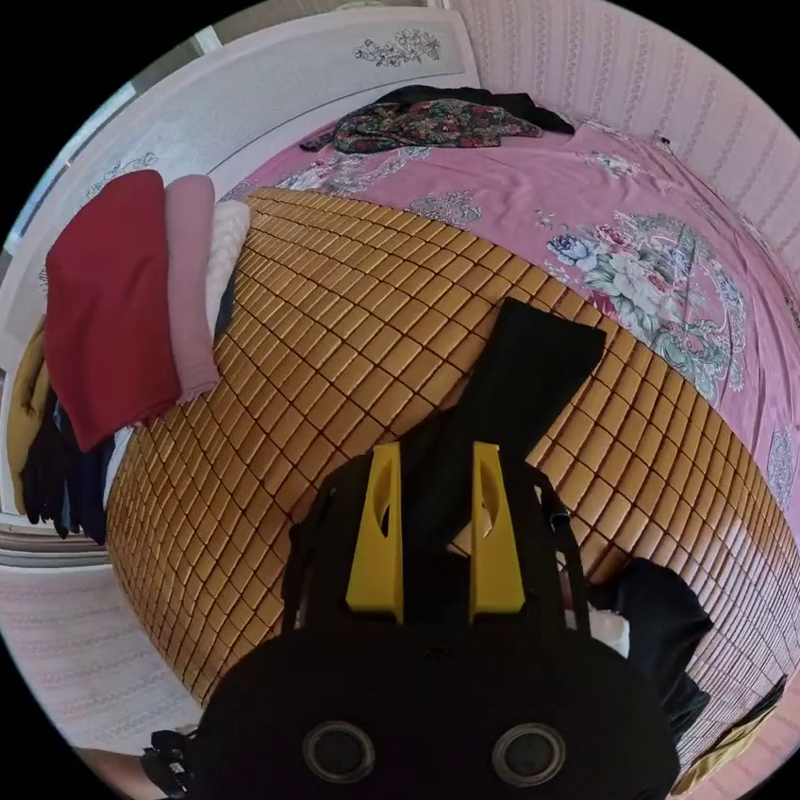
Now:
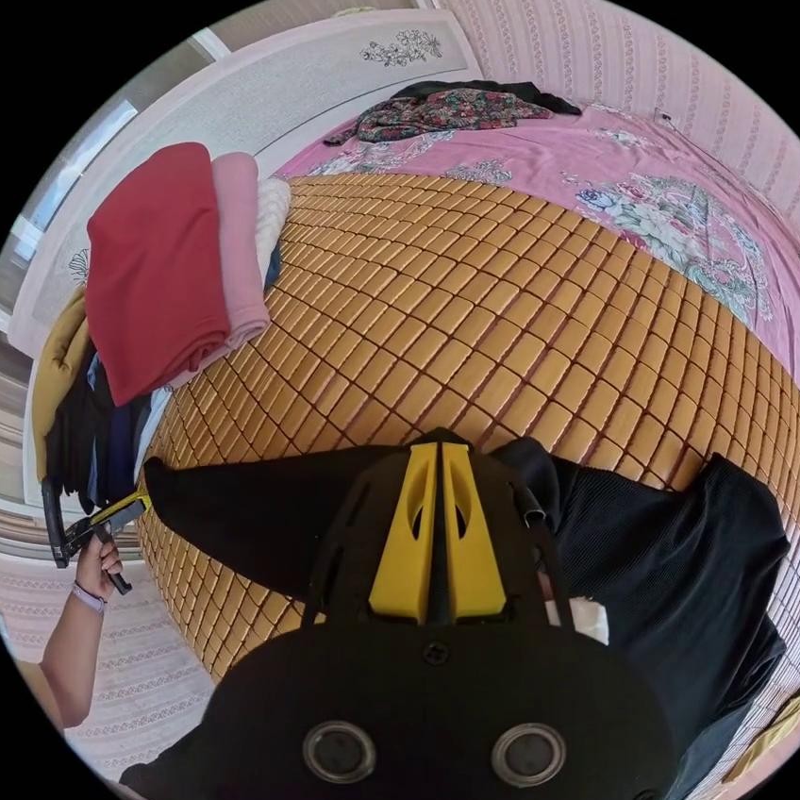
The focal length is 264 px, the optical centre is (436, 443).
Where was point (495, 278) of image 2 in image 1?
[439, 359]
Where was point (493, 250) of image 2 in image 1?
[442, 320]
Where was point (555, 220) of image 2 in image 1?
[516, 279]
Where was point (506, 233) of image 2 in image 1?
[459, 297]
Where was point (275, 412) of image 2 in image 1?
[228, 481]
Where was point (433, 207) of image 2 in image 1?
[389, 253]
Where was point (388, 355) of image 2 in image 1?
[326, 443]
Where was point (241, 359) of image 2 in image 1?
[195, 413]
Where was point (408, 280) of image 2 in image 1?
[351, 353]
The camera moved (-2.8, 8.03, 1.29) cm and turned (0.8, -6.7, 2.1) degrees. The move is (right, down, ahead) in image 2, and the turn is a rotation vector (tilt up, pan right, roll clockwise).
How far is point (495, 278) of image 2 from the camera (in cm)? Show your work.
In image 1: (439, 359)
Lens distortion: too large to triangulate
Depth by eye ≈ 21.2 cm
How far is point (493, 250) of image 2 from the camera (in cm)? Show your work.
In image 1: (442, 320)
Lens distortion: too large to triangulate
Depth by eye ≈ 22.0 cm
